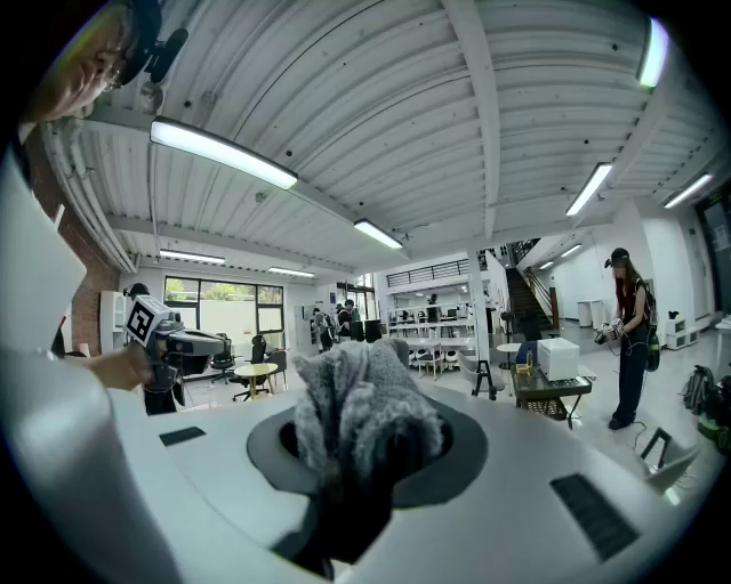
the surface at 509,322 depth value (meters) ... 3.13
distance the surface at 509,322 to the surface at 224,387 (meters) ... 6.33
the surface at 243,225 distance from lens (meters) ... 2.43
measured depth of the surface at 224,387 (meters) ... 2.80
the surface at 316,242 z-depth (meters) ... 3.50
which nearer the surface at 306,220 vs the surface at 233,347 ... surface at 306,220
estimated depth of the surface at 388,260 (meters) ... 4.95
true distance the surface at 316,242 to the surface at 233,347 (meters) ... 3.78
